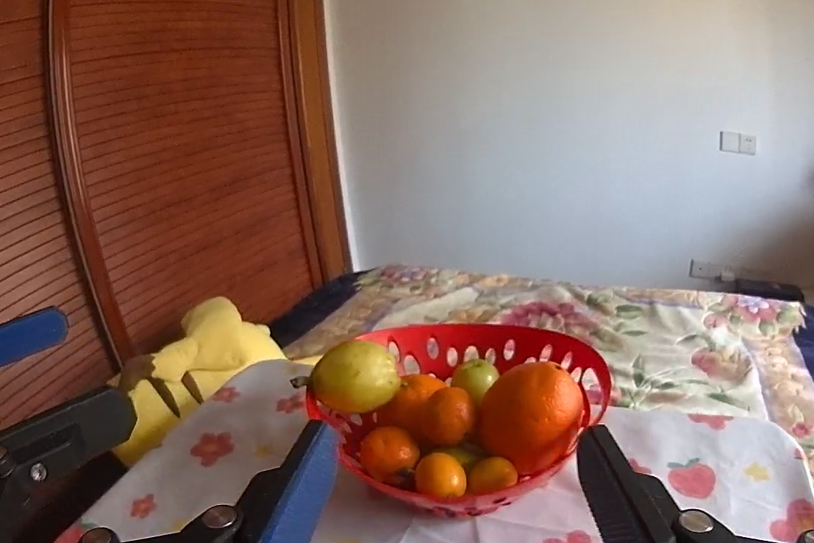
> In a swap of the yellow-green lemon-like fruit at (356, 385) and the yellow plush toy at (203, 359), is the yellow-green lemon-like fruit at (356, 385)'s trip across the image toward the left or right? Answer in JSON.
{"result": "left"}
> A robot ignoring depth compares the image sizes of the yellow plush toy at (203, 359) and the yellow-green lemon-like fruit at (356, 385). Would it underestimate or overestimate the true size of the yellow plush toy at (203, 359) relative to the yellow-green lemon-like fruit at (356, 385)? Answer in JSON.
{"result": "underestimate"}
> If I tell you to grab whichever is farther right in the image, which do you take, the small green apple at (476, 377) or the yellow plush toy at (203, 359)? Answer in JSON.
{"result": "the small green apple"}
